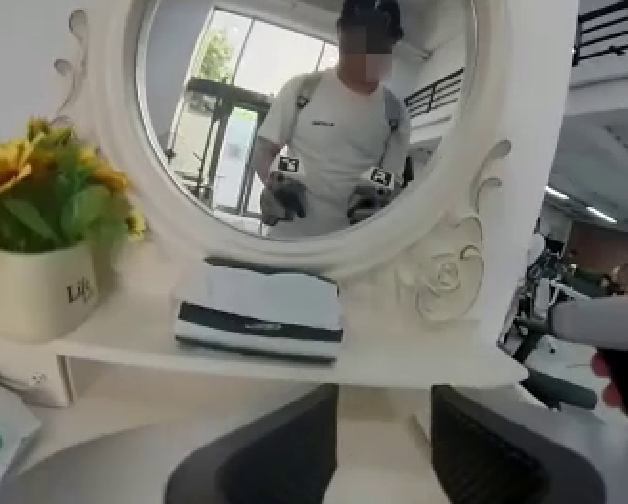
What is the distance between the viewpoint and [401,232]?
36.2 centimetres

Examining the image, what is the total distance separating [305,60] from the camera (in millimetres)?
355

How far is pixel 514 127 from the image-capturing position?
390 millimetres

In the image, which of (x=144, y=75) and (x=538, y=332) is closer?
(x=144, y=75)

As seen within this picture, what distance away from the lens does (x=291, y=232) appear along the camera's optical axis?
0.38 m

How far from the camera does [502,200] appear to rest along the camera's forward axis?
0.42m

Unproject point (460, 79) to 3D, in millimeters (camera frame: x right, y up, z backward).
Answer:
(206, 262, -355)

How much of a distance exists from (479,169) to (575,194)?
574.4 cm

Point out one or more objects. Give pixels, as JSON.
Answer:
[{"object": "white pot", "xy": [35, 290]}]

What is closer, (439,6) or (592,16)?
(439,6)

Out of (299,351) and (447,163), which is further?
(447,163)

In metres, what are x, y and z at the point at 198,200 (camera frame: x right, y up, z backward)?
(-0.145, 0.063, -0.360)

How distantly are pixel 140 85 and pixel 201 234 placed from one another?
0.664 feet

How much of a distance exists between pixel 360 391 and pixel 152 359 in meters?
0.27

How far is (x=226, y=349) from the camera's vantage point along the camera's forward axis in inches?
10.99

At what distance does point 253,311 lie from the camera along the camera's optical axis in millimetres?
260

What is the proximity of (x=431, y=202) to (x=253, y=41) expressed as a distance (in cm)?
32.1

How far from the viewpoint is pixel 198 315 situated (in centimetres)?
26.6
